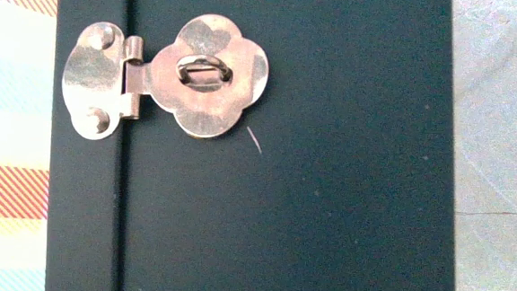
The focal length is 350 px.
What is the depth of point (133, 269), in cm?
7.1
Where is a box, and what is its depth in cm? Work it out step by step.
Position in the image: (284, 258)
Edges: (50, 176), (453, 176)
Span in the image = 453 - 50 = 403 px
Real span ~ 7.7 cm
Distance = focal length * real span / span in the image = 350 * 7.7 / 403 = 6.7 cm
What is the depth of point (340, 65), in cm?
6.5
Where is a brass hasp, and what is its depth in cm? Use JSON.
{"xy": [194, 74], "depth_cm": 7.0}
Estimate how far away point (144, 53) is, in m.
0.075
